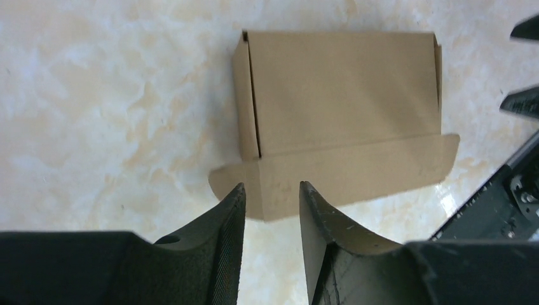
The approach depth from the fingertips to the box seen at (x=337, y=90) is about 10 cm.
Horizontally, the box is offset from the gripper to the right.
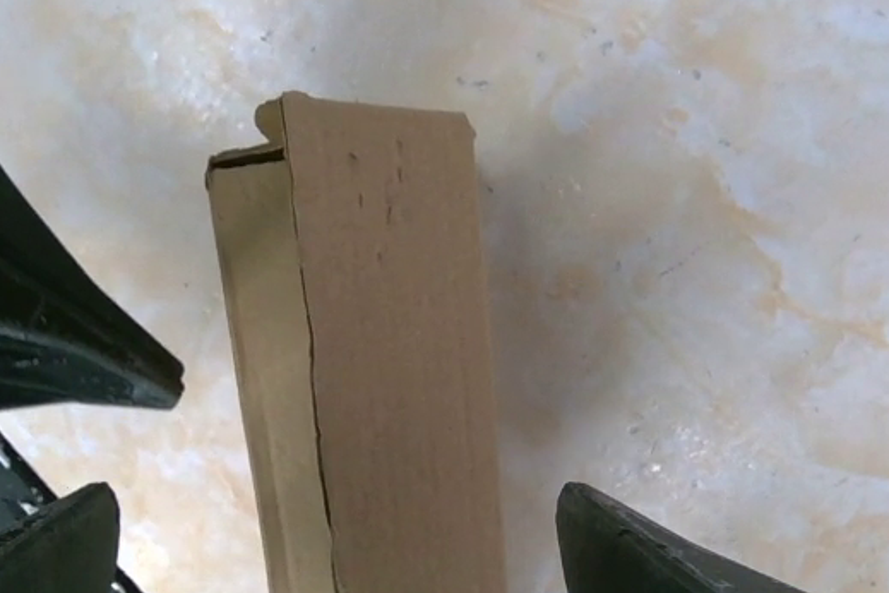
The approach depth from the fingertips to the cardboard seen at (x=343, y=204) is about 3 cm.
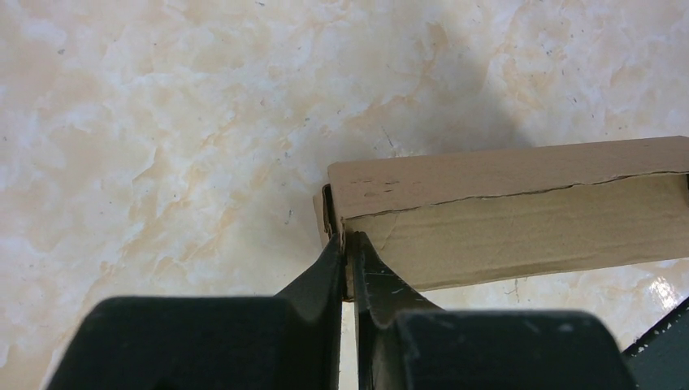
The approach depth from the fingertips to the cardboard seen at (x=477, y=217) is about 2 cm.
